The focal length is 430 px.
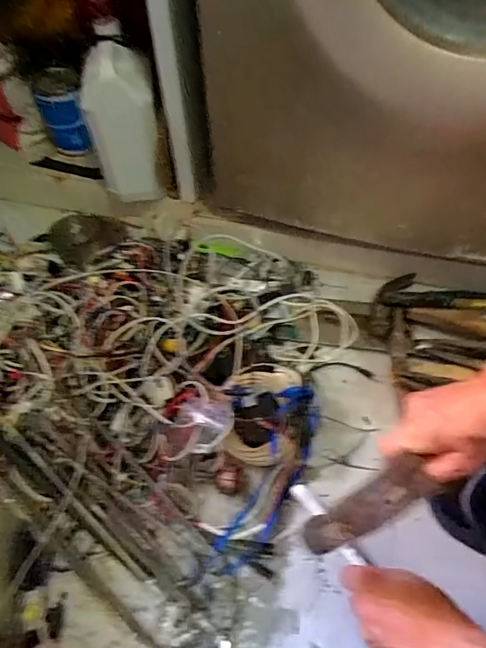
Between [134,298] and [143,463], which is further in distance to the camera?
[134,298]

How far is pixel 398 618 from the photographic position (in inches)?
15.60

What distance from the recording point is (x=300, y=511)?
1.787 feet

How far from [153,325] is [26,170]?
17.40 inches

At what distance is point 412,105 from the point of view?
1.617 ft

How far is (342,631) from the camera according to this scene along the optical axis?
0.481m

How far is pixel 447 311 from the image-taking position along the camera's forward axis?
2.170 feet

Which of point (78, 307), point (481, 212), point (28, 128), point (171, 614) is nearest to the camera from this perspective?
point (171, 614)

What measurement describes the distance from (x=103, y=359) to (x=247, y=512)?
28.0 cm

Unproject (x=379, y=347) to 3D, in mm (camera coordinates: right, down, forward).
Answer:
(212, 36, 672)

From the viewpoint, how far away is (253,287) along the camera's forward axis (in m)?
0.716

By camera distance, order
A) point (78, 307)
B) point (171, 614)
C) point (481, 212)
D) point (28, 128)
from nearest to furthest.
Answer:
point (171, 614) < point (481, 212) < point (78, 307) < point (28, 128)

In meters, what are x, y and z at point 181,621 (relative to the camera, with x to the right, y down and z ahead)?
(-0.070, 0.336, 0.489)

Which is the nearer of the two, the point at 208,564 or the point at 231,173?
the point at 208,564

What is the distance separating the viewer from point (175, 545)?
1.691 ft

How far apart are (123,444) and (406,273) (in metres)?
0.516

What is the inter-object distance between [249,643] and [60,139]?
893mm

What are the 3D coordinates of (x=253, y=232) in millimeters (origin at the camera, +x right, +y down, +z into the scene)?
(19, -156, 737)

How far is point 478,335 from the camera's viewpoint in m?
0.634

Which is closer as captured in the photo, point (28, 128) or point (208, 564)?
point (208, 564)

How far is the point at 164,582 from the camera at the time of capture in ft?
1.611

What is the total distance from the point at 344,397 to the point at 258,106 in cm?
42.1

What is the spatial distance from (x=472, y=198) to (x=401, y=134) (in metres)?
0.119
